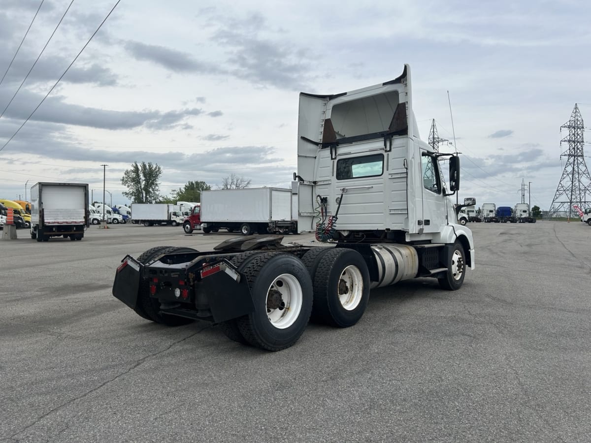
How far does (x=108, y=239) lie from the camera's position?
83.0ft

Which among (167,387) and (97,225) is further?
(97,225)

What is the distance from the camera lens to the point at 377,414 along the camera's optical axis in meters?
3.21

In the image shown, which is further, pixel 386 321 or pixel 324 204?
pixel 324 204

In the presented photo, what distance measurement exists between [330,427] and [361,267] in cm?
309

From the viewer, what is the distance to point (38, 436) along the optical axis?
289 centimetres

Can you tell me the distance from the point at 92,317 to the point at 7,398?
2807mm

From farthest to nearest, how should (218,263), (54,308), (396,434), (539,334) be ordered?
1. (54,308)
2. (539,334)
3. (218,263)
4. (396,434)

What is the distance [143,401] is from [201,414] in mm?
535

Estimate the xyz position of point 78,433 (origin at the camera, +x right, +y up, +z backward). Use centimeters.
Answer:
(-142, -139, -294)

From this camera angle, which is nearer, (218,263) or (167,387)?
(167,387)

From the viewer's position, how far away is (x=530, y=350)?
470cm

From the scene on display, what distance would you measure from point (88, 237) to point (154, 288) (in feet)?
82.0

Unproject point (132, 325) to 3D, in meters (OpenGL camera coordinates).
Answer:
(-2.11, -1.34, -5.78)

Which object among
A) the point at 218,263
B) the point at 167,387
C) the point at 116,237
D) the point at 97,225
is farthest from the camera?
the point at 97,225

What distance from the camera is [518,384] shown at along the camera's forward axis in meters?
3.78

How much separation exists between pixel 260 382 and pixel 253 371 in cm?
28

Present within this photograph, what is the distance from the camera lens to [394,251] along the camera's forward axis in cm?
697

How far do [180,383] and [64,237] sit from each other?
2451 centimetres

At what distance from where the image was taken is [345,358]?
14.6 ft

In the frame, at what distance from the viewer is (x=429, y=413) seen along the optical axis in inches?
127

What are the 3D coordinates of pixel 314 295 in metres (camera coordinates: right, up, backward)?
(0.23, -0.88, -5.32)

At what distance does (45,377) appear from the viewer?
393 centimetres
